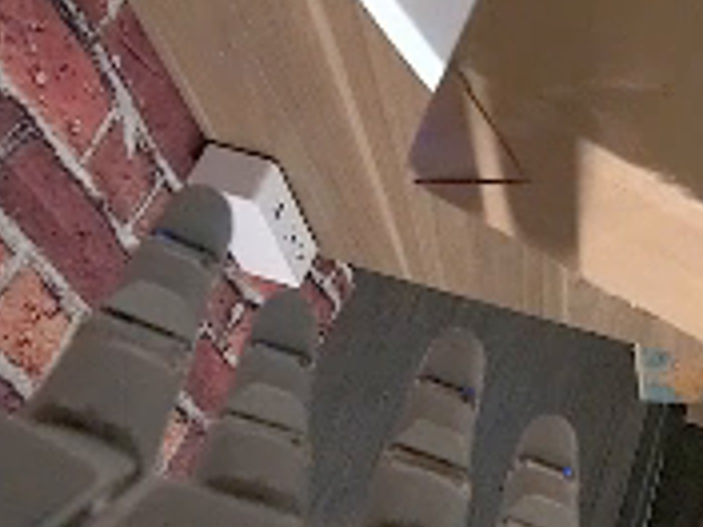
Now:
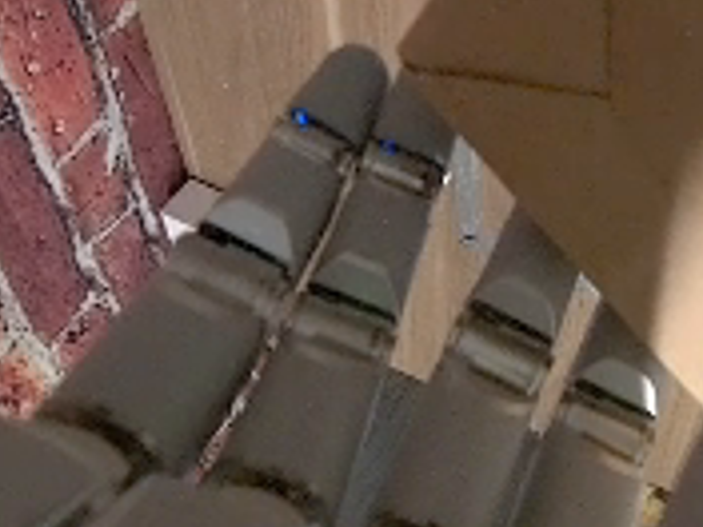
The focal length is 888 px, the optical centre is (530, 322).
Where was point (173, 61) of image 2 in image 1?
[168, 38]
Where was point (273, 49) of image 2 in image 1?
[257, 12]
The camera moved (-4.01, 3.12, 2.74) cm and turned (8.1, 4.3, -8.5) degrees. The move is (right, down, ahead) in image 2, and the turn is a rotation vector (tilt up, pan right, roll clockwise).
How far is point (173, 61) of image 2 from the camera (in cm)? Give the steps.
Same point in image 1: (168, 38)
Lens distortion: small, but non-square pixels can throw off triangulation
Depth: about 67.3 cm
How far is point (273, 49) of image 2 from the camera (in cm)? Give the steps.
Same point in image 1: (257, 12)
Lens distortion: small, but non-square pixels can throw off triangulation
Depth: about 61.9 cm
